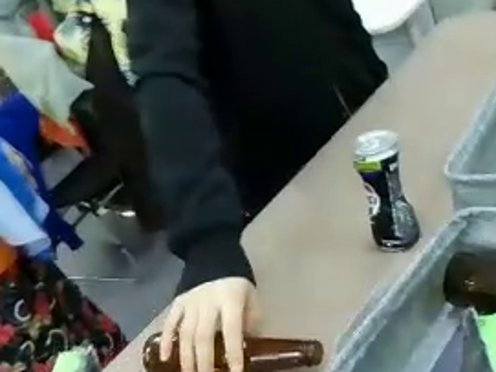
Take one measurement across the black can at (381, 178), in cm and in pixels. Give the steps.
Real span: about 13.8 cm
Opposite edges: (370, 130), (399, 250)
Span in the image = sqrt((399 - 370)^2 + (250 - 130)^2) = 123 px
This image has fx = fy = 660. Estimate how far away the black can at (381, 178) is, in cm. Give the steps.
Depth = focal length * real span / span in the image = 660 * 13.8 / 123 = 74.0 cm
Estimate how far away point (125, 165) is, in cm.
153.8
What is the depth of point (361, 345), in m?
0.535
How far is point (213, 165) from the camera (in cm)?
73.3
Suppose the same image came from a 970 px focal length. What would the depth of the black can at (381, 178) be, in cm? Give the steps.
Depth = focal length * real span / span in the image = 970 * 13.8 / 123 = 108.8 cm
